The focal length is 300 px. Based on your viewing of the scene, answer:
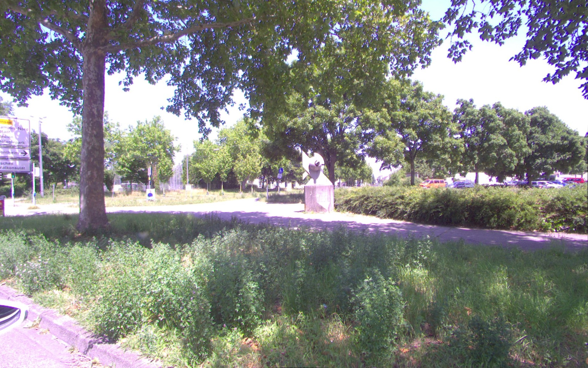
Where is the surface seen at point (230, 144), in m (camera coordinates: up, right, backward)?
(9.93, -14.76, -69.21)

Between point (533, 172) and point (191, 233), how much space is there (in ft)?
128

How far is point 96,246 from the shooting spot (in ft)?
21.0

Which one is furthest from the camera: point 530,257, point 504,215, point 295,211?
point 295,211

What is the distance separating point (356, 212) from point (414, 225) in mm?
4448

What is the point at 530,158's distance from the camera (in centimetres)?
3354

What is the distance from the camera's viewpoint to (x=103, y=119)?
27.8 ft

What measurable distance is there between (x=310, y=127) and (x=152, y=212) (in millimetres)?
12262

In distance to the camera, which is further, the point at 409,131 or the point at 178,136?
the point at 178,136

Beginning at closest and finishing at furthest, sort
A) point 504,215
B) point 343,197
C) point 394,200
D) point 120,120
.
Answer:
point 504,215 → point 394,200 → point 343,197 → point 120,120

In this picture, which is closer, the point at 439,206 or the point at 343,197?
the point at 439,206

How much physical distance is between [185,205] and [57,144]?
45.6m

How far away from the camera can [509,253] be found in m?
5.61

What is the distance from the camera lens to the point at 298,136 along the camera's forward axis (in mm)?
23056

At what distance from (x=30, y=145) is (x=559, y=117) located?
47.5 meters

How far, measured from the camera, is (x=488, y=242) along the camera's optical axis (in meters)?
7.57

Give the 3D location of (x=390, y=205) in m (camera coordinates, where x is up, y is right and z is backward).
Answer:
(-0.67, 4.11, -12.84)

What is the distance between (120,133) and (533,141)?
56916mm

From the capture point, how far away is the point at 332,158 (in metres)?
26.5

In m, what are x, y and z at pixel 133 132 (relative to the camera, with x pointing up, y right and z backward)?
(10.02, -29.27, -54.60)

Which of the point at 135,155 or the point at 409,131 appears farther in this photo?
the point at 135,155

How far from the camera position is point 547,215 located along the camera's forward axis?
29.9 feet

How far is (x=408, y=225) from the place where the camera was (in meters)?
11.0
